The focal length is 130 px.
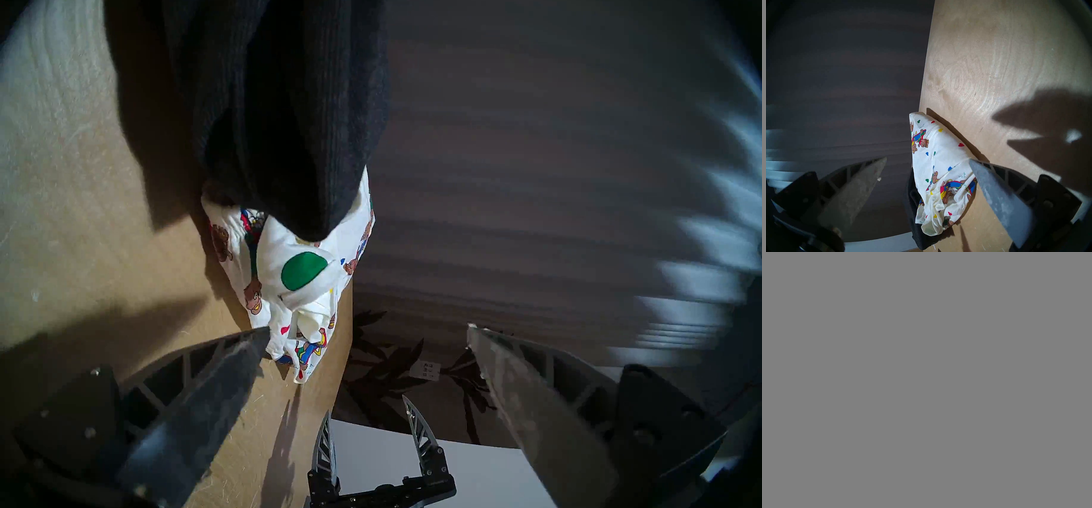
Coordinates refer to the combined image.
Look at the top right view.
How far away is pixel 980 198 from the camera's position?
0.177 m

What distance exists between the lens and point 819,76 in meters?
0.667

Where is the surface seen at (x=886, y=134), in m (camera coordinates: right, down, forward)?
(-0.367, 0.081, 1.096)

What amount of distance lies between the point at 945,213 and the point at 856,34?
0.885 meters

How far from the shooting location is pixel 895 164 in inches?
54.05

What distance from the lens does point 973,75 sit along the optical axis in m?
0.173

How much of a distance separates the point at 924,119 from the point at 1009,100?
18.8 cm

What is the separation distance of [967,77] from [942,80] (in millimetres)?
84

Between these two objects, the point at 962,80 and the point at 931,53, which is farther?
the point at 931,53

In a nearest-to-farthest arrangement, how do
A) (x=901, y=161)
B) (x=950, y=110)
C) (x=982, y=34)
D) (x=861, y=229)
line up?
(x=982, y=34)
(x=950, y=110)
(x=901, y=161)
(x=861, y=229)

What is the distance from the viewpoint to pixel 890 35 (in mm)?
663

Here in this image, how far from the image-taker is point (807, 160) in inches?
38.75

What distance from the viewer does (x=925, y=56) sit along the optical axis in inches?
31.62

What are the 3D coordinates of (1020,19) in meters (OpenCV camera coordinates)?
(0.094, -0.106, 0.093)

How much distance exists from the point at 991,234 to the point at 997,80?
0.218 metres

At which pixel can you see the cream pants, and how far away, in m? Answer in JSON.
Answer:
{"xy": [935, 158], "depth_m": 0.219}

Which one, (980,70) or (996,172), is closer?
(996,172)

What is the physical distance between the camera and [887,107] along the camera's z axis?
94.7cm
